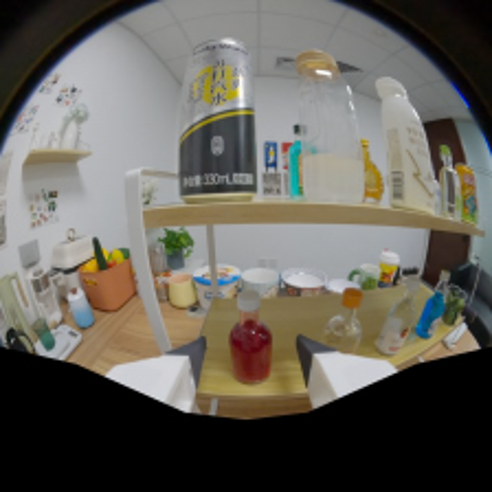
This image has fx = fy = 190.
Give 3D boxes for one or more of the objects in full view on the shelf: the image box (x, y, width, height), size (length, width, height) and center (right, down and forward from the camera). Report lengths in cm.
- red liquid bottle: [228, 290, 44, 94]; [3.4, 1.6, 10.3]; [0.4, 8.7, 14.3] cm

